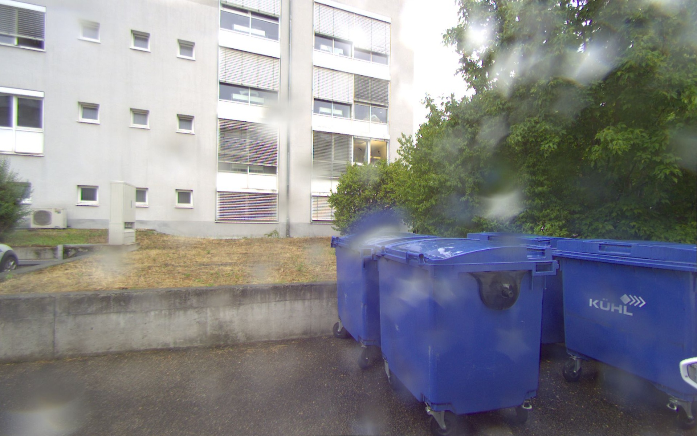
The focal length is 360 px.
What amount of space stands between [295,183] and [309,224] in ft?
6.65

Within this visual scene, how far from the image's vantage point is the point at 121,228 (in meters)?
9.11

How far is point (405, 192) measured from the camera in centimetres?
917

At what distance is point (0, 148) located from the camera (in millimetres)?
12831

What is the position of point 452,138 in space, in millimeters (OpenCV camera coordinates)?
(2169, -1677, 7642)

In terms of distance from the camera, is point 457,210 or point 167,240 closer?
point 457,210

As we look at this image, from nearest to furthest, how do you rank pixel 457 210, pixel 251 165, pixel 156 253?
pixel 156 253
pixel 457 210
pixel 251 165

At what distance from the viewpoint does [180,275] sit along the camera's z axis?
513cm

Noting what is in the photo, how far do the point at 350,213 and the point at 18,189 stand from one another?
10.1 m

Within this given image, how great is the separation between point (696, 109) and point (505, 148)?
4.53 meters

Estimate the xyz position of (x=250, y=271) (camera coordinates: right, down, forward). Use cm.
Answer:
(-152, 74, 538)

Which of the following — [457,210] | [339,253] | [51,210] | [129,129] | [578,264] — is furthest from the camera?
[129,129]

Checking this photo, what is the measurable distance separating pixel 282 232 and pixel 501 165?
10.9 metres

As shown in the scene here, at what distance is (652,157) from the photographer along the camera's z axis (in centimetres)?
558

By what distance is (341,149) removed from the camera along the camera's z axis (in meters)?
18.3

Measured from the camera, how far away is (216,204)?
15.8m

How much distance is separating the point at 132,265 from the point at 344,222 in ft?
27.8

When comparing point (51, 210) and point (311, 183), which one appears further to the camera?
point (311, 183)

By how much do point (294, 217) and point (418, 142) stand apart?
30.7 feet

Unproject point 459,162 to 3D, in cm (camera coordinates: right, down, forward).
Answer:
(262, -136, 865)

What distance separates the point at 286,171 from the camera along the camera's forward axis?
17020 millimetres

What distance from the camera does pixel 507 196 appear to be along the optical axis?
7.26m

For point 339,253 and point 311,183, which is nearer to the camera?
point 339,253
